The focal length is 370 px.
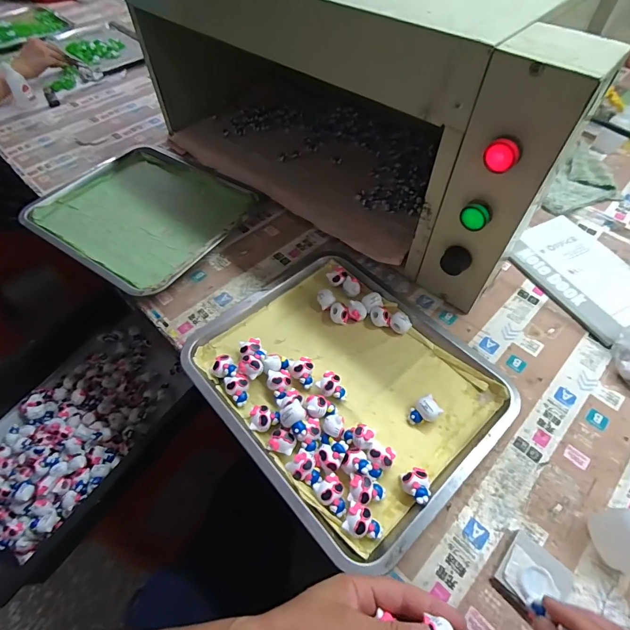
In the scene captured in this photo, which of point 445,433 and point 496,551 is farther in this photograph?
point 445,433

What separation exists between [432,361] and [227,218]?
36.3 centimetres

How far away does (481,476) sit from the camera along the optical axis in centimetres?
36.8

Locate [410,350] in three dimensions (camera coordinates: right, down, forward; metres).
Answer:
(0.114, 0.042, 0.445)

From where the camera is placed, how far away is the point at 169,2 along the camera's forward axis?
520 millimetres

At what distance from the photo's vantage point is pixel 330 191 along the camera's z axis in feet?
2.00

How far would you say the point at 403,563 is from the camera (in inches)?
12.80

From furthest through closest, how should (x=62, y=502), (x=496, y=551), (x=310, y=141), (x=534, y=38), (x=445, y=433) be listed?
(x=310, y=141) → (x=62, y=502) → (x=445, y=433) → (x=496, y=551) → (x=534, y=38)

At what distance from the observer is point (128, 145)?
0.73 meters

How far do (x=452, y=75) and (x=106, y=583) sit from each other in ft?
4.00

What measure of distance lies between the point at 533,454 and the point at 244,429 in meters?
0.30

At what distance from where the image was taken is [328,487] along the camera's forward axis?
338 mm

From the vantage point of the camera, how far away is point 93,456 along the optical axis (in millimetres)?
559

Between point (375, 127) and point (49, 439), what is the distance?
2.515 ft

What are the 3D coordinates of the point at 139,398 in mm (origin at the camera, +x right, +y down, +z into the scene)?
(-304, 145, 645)

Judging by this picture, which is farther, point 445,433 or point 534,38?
point 445,433

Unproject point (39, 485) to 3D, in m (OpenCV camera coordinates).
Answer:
(-0.396, 0.245, 0.536)

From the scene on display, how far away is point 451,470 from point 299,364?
0.602 ft

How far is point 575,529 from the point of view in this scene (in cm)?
34.3

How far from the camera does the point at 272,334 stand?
45.7 centimetres

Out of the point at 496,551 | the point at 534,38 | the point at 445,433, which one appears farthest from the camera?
the point at 445,433

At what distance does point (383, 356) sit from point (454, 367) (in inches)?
3.23

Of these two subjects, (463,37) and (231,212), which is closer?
(463,37)
